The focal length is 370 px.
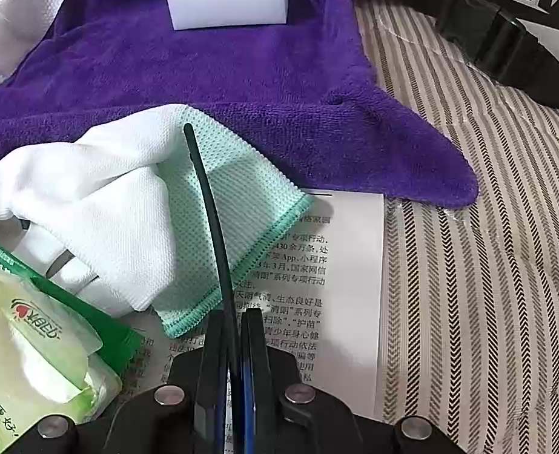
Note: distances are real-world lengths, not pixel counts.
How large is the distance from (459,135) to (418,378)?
0.413 feet

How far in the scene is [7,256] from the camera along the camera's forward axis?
0.113m

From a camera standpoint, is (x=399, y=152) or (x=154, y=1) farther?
(x=154, y=1)

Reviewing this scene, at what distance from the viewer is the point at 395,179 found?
0.143 m

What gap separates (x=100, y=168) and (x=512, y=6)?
0.273 metres

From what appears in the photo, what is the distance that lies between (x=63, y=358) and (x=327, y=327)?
0.084 metres

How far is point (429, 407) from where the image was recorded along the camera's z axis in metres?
0.107

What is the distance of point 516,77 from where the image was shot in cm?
19.5

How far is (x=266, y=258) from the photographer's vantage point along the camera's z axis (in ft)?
0.444

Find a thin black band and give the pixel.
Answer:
[209, 202]

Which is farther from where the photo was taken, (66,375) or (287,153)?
(287,153)

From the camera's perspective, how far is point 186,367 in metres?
0.089

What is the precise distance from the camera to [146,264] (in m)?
0.107

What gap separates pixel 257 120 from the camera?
0.132 meters

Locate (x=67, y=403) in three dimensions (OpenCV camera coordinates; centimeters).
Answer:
(-5.8, 5.0, 8.3)

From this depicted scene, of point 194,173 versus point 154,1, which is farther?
point 154,1

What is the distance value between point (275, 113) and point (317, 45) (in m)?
0.108

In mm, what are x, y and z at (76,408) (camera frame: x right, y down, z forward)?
(-56, 52, 84)
